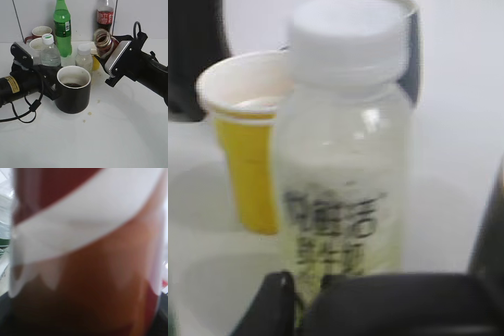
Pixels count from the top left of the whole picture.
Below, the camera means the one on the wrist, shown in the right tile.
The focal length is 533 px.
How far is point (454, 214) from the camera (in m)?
0.309
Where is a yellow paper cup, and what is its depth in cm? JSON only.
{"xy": [245, 139], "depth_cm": 26.4}
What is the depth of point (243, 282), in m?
0.270
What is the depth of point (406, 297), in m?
0.074
